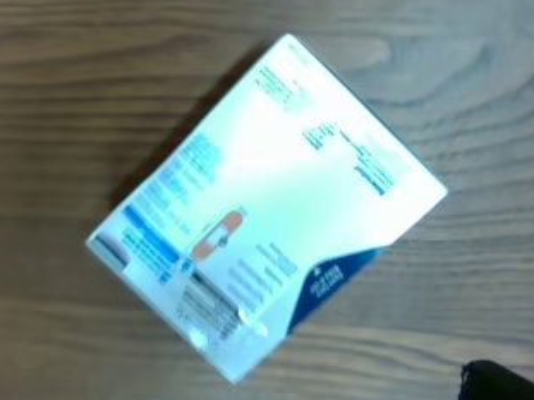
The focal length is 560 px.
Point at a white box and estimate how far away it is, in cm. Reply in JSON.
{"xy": [292, 187], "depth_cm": 20.1}
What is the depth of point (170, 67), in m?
0.237
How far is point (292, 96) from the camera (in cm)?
19.6
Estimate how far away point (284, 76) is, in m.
0.195
